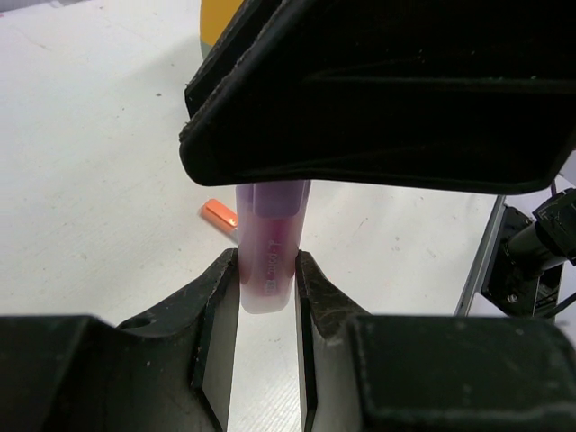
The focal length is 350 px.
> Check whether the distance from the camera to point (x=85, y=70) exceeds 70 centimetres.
no
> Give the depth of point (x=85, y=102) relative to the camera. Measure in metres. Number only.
0.437
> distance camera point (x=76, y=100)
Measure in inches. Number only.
17.1
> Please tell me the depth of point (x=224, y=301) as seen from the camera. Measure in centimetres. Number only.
10.0
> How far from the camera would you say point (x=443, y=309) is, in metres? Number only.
0.430
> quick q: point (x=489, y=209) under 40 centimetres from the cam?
no
